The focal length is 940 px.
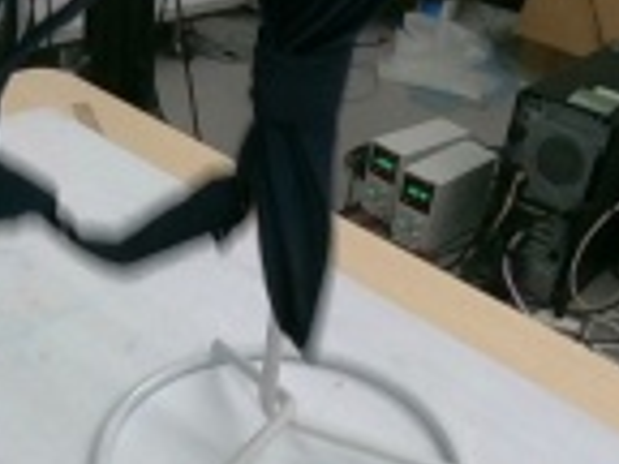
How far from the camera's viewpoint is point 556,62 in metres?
2.779

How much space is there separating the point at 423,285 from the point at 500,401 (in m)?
0.113

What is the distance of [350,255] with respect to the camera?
0.503m

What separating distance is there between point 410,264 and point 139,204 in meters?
0.147

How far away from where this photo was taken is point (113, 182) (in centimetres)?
50.6

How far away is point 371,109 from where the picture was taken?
242.5 centimetres

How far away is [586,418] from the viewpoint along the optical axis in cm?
38.2

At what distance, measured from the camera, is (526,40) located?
9.241ft

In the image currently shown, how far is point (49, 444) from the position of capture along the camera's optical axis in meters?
0.330

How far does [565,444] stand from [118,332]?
0.188 metres

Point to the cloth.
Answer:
(320, 36)

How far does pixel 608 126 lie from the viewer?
1.531 meters

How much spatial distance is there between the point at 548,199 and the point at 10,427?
139.2 centimetres

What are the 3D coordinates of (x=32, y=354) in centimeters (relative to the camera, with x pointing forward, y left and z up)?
(37.4, 11.4, -5.0)

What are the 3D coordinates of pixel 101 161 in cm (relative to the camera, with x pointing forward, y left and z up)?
(52.6, 11.8, 3.9)
